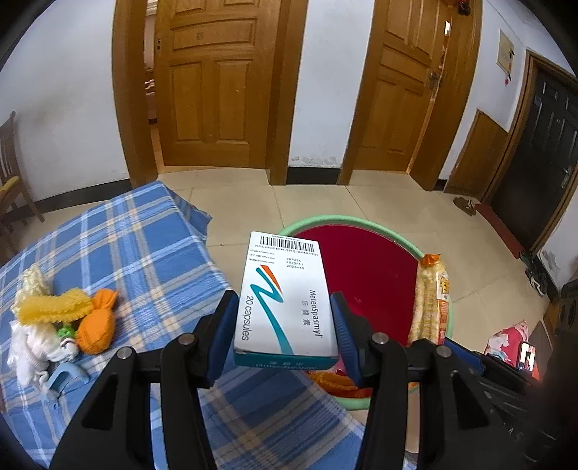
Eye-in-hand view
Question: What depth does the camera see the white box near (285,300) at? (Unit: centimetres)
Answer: 11.2cm

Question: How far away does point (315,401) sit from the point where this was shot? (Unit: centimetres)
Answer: 13.3cm

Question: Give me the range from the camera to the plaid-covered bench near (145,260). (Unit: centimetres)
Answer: 20.7cm

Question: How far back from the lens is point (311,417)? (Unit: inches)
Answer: 4.8in

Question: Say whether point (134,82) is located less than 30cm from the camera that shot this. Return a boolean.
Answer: False

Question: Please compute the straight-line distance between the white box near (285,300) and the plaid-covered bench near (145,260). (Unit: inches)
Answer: 7.1in

